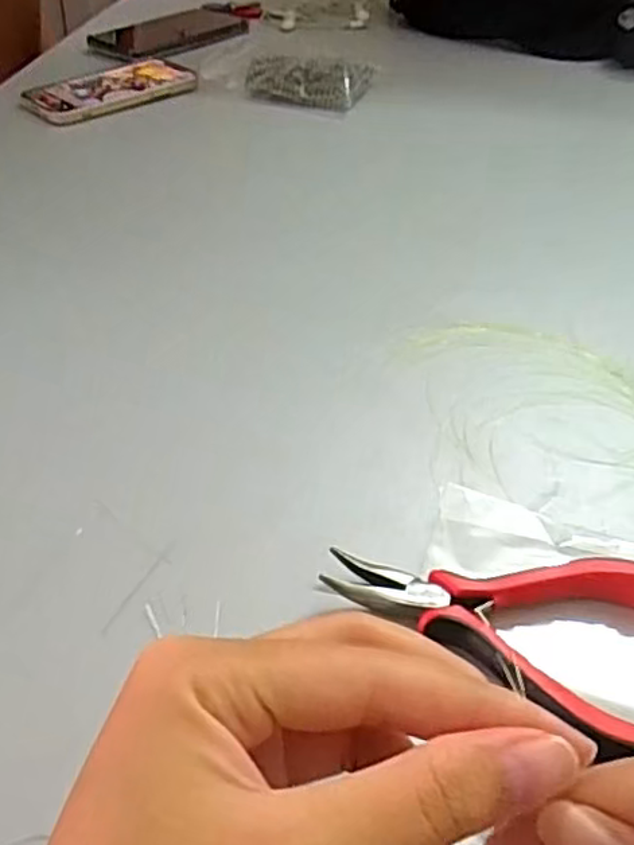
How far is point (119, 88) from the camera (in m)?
0.653
